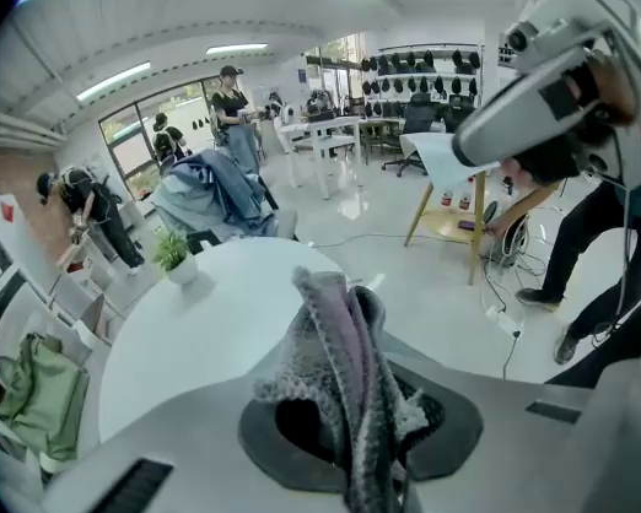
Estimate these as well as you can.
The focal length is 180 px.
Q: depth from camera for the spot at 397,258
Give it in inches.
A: 44.9in.
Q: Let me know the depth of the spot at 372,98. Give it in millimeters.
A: Somewhere near 2731mm.
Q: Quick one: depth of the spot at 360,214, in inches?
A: Roughly 64.4in from the viewpoint.
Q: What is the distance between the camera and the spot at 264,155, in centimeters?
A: The camera is 416.0cm from the spot at 264,155.
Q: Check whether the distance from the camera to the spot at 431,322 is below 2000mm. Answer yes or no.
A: yes
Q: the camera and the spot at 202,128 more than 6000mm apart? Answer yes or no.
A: no
